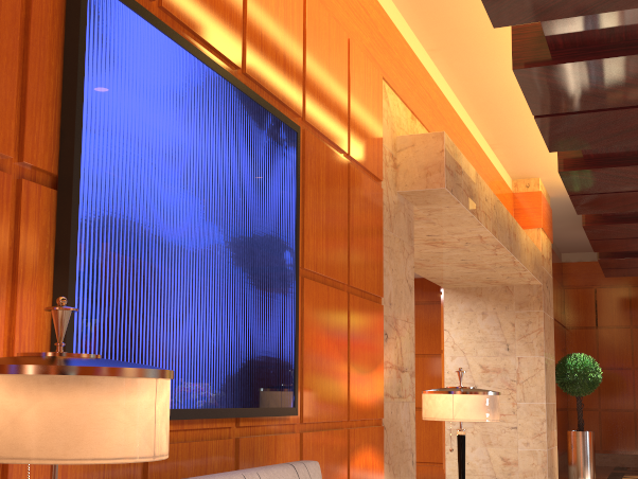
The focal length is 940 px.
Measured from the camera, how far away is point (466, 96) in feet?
31.1

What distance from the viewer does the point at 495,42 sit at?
26.5ft

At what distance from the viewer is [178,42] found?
3553mm

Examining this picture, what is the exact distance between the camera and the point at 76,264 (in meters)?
2.82

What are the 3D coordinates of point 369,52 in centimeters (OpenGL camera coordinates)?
(33, 126, -644)

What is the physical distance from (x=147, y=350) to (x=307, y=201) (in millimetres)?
1974

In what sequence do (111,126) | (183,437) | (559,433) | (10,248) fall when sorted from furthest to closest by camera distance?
(559,433) → (183,437) → (111,126) → (10,248)

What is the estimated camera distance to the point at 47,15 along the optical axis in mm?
2845

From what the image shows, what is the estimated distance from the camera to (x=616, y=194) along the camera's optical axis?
9715 mm

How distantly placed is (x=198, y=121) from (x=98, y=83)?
2.41 ft

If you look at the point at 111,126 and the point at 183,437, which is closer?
the point at 111,126

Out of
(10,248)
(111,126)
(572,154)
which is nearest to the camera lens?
(10,248)

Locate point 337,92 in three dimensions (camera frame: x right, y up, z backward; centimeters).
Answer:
(11, 87, -562)

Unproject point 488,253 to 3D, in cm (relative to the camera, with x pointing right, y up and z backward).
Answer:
(175, -15, -1002)

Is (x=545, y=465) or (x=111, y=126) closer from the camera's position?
(x=111, y=126)

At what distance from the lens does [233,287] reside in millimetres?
3937

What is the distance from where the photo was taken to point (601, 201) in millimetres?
10072

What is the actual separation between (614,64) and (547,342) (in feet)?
24.4

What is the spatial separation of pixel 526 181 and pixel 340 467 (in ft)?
27.3

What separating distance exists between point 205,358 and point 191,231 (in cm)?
50

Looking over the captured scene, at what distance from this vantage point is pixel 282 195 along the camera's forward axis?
4.53m

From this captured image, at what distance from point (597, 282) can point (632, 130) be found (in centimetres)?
1221
